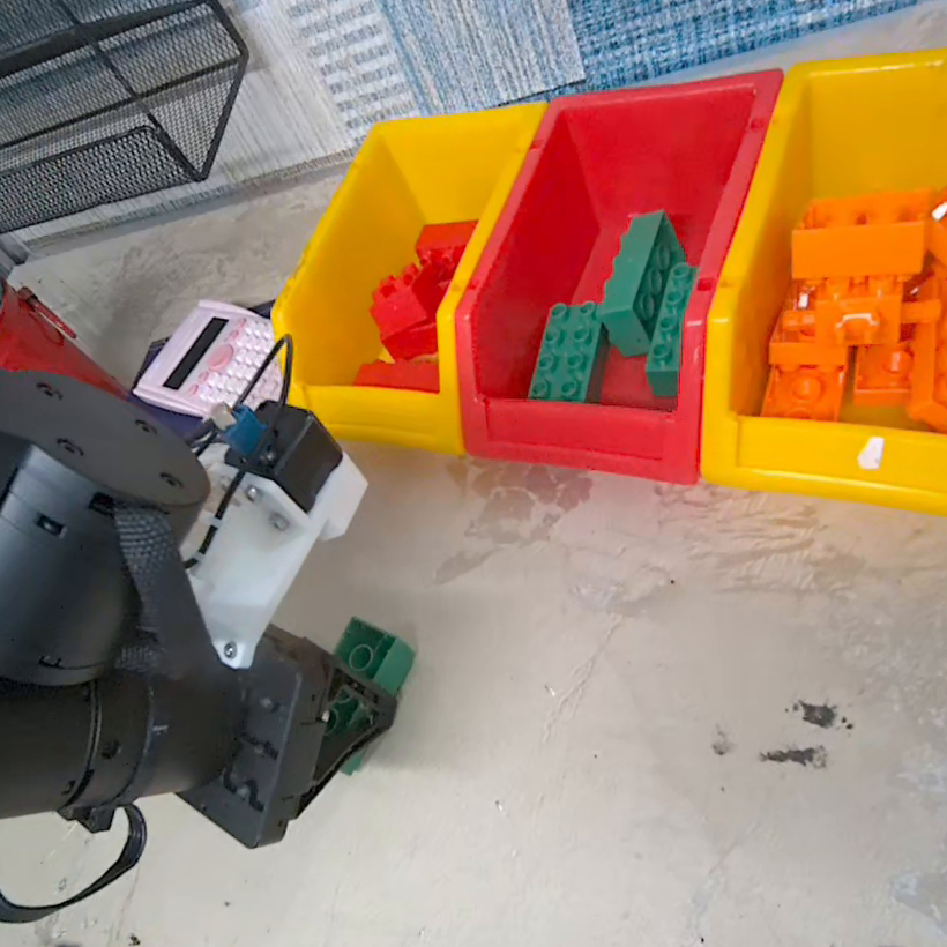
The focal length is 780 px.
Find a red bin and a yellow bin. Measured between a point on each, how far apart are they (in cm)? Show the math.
Red bin: at (641, 151), depth ≈ 41.1 cm
Yellow bin: at (895, 122), depth ≈ 34.7 cm
Gap in the image plane ≈ 10.2 cm
Depth gap = 41.1 - 34.7 = 6.4 cm
Total distance = √(gap in the image plane² + depth gap²) = √(10.2² + 6.4²) = 12.0 cm
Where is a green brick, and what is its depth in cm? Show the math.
Position in the image: (648, 256)
Edges: (614, 347), (666, 214)
Apparent size = √((666 - 614)² + (347 - 214)²) = 143 px
Actual size ≈ 7.1 cm
Distance from the camera = focal length × actual size / apparent size = 780 × 7.1 / 143 = 38.7 cm
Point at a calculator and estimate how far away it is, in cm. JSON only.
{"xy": [202, 367], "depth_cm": 52.8}
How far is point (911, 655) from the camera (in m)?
0.302
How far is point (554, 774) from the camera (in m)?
0.336
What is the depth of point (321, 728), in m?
0.292
